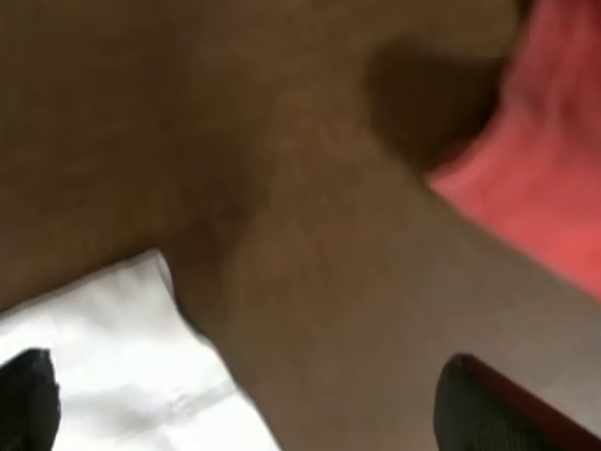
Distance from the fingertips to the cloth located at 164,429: 0.08 meters.
